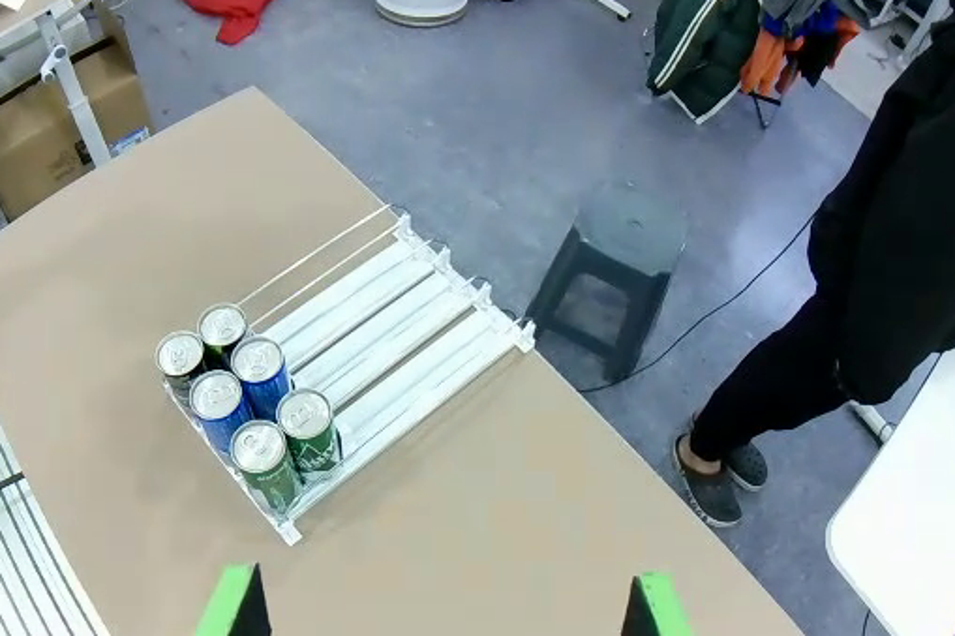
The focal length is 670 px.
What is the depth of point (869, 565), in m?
0.72
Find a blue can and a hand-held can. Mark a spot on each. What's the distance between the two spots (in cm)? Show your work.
Blue can: pixel (257, 361), depth ~ 63.6 cm
Hand-held can: pixel (304, 413), depth ~ 61.5 cm
Offset in the image plane ~ 7.1 cm
Depth offset = 63.6 - 61.5 = 2.1 cm
Total distance = sqrt(offset in the image plane**2 + depth offset**2) = sqrt(7.1**2 + 2.1**2) = 7.4 cm
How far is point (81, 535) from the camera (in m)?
0.69
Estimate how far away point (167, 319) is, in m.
0.82
